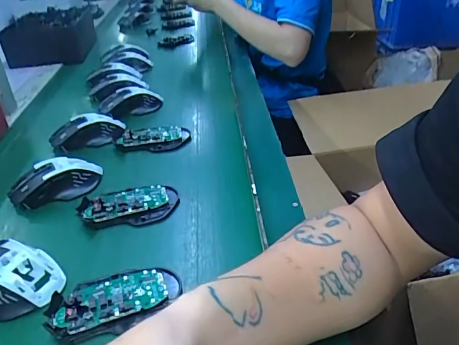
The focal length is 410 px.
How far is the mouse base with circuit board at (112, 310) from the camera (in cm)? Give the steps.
Edge pixels: (43, 324), (182, 287)
Physical span ~ 13.1 cm
Span in the image = sqrt((182 - 43)**2 + (324 - 287)**2) = 144 px
Distance from the camera = focal length * physical span / span in the image = 410 * 13.1 / 144 = 37.3 cm
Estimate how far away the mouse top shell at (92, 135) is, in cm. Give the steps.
Edge pixels: (49, 139), (126, 126)
Physical span ~ 12.3 cm
Span in the image = sqrt((126 - 49)**2 + (139 - 126)**2) = 78 px
Distance from the camera = focal length * physical span / span in the image = 410 * 12.3 / 78 = 64.7 cm
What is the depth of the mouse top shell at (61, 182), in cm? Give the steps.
Edge pixels: (8, 193), (103, 170)
Physical span ~ 12.6 cm
Span in the image = sqrt((103 - 8)**2 + (193 - 170)**2) = 98 px
Distance from the camera = focal length * physical span / span in the image = 410 * 12.6 / 98 = 52.7 cm
